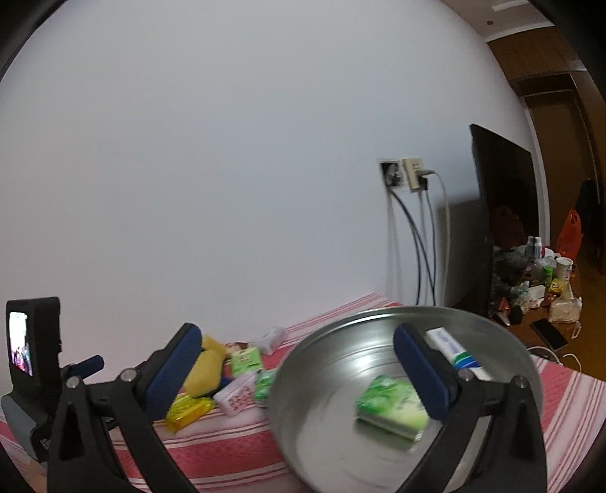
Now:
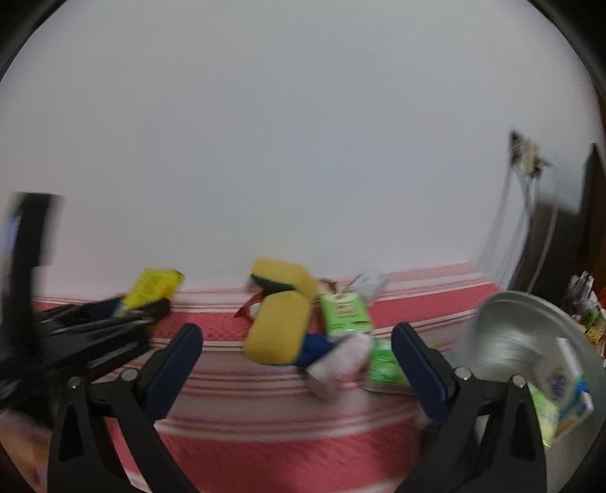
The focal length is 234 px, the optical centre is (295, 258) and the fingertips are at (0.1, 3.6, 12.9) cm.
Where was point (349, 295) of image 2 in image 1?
[250, 349]
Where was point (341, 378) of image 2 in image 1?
[235, 399]
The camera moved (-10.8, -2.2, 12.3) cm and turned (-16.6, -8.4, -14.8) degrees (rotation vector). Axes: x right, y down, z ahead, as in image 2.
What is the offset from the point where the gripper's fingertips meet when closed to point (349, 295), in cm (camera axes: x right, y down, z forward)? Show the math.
In image 1: (250, 349)
Lens distortion: too large to triangulate
Depth by eye: about 27.4 cm
Right of the camera: about 6.5 cm
Down from the camera: about 4.4 cm
Offset = (right, down, depth) - fingertips = (6.5, 4.4, 27.4) - (0.1, 3.6, 12.9) = (6.4, 0.8, 14.5) cm
Between the fingers? no
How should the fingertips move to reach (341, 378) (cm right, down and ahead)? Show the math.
In image 1: (235, 399)
Lens distortion: too large to triangulate
Depth by eye: about 17.8 cm
Right of the camera: about 3.9 cm
Down from the camera: about 10.2 cm
Offset = (right, down, depth) - fingertips = (3.9, 10.2, 17.8) - (0.1, 3.6, 12.9) = (3.8, 6.6, 4.9) cm
Between the fingers? no
